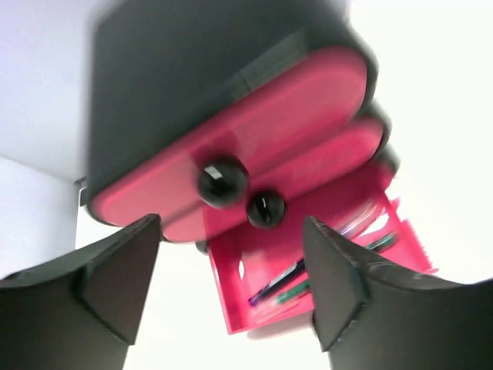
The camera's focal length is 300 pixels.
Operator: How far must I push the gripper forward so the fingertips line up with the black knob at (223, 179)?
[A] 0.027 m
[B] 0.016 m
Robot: [A]
